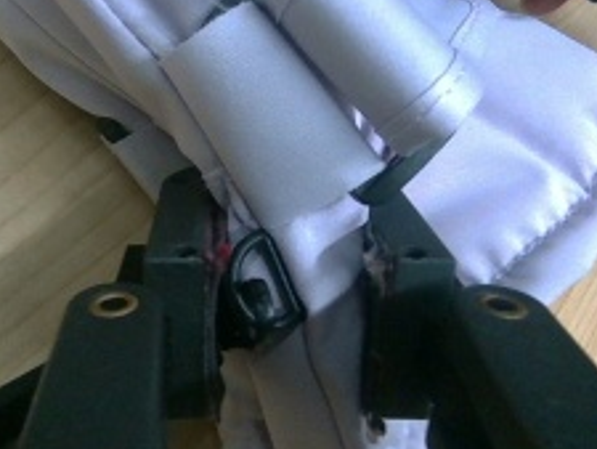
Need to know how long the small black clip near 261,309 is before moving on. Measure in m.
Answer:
0.017 m
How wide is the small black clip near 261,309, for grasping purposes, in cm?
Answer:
1.0 cm
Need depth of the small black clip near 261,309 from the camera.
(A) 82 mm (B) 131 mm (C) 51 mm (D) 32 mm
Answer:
A
